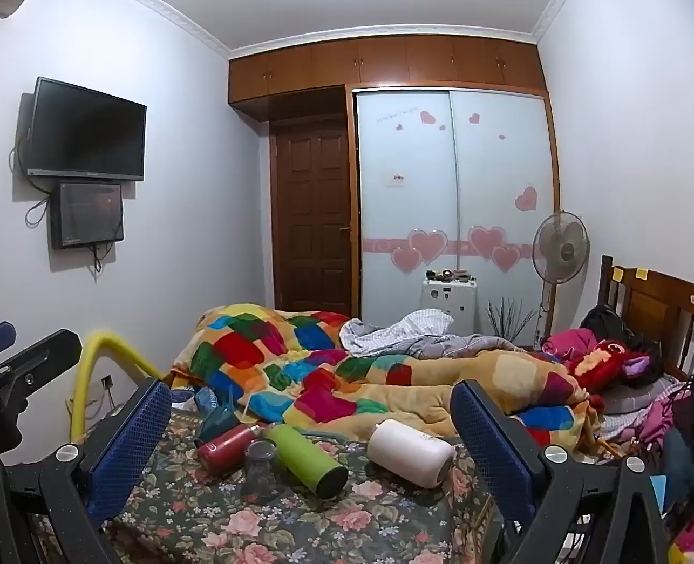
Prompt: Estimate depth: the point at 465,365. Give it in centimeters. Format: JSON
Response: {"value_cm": 89.6}

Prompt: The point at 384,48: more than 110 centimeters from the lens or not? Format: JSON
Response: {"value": true}

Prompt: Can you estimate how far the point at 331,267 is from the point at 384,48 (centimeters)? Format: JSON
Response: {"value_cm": 201.3}

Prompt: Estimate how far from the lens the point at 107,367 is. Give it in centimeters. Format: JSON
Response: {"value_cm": 132.9}

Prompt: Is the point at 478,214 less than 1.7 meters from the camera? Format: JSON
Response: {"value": false}

